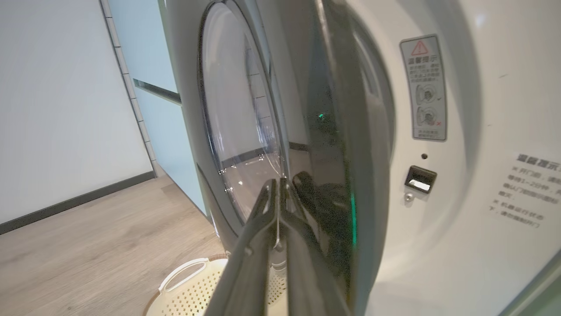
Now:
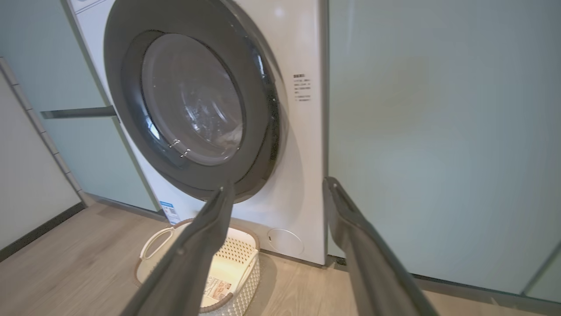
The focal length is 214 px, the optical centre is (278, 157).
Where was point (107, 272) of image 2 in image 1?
[141, 265]
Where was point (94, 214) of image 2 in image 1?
[159, 188]
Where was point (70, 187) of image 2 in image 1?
[147, 155]
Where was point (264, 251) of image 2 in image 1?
out of view
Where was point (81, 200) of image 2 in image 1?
[153, 169]
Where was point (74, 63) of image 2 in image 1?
[155, 38]
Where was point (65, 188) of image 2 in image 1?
[141, 155]
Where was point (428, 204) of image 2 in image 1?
out of view
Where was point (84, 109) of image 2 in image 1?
[161, 90]
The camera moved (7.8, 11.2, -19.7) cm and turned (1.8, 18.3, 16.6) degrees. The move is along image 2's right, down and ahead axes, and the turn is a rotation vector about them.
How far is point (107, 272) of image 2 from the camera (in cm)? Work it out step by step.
In image 1: (141, 265)
Lens distortion: small
Corrected for the turn = (141, 265) rotated by (-1.8, -18.3, -16.6) degrees = (68, 365)
Parallax in y = 365 - 272 = 93 px
Pixels from centre = 365 - 157 = 208 px
Depth = (focal length * move down - pixels from centre * move ahead) / parallax = (214 * 11.2 - 208 * (-19.7)) / 93 = (2396.8 - (-4097.6)) / 93 = 6494.4 / 93 = 69.8 cm
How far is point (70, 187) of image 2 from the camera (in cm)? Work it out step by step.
In image 1: (147, 155)
Lens distortion: too large to triangulate
Depth by eye: about 104.6 cm
